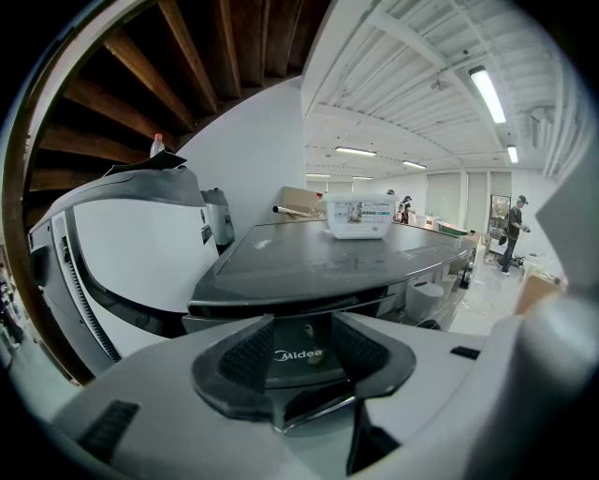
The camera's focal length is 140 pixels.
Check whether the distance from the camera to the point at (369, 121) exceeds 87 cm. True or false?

true

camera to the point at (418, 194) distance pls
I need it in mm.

4408 mm

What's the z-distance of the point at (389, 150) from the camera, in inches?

127.8 in

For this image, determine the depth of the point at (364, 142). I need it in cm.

303.4 cm

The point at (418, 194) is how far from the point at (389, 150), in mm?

2445 mm

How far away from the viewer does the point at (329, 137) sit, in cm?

289.6 cm

